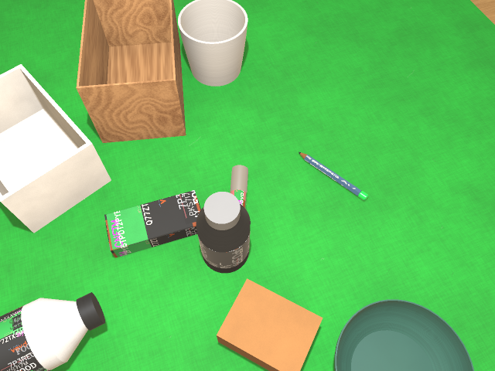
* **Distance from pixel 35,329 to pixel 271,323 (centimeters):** 19.3
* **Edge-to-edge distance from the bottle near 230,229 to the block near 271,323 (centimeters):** 2.1
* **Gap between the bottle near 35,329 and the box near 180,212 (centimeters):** 4.5
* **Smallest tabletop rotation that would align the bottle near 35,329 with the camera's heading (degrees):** 60
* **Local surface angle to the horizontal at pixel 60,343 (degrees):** 58
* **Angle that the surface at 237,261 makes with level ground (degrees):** 90
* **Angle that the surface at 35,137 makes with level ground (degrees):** 0
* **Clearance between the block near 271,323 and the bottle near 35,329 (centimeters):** 9.9
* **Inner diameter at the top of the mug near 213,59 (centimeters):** 7.6
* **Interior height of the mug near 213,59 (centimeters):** 7.4
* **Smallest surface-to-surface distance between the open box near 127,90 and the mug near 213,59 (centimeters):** 0.5
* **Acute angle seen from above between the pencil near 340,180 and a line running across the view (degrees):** 40
